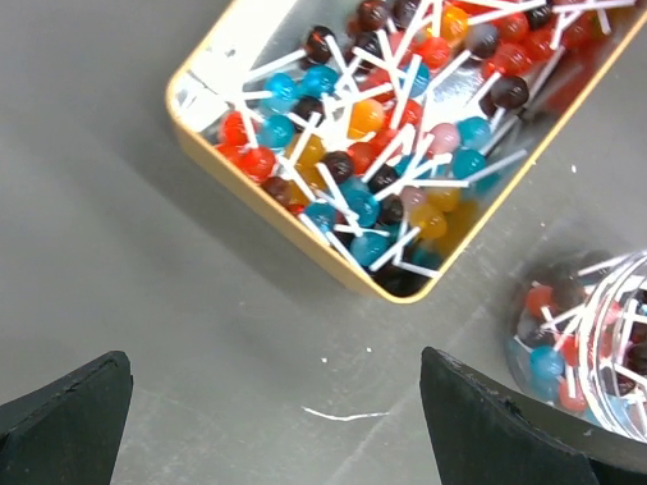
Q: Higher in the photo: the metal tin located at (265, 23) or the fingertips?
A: In the photo, the metal tin located at (265, 23) appears higher than the fingertips.
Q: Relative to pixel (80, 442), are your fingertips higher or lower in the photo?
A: In the photo, the fingertips appear higher than pixel (80, 442).
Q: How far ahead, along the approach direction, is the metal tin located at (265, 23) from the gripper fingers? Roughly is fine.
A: 15 centimetres or so.
